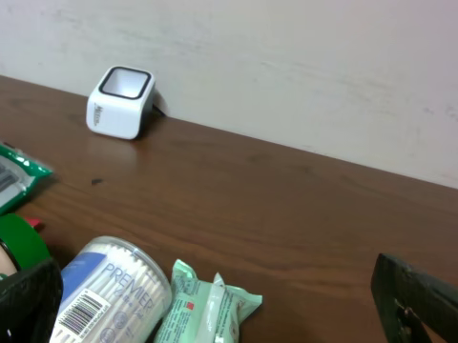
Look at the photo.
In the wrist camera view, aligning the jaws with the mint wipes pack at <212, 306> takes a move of 0 cm to the right and 12 cm down.
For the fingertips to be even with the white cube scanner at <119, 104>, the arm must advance 41 cm.
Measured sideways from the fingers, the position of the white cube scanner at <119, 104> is 15 cm to the left.
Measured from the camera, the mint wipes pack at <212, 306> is 24 cm away.
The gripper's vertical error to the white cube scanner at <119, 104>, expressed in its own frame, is 4 cm down.
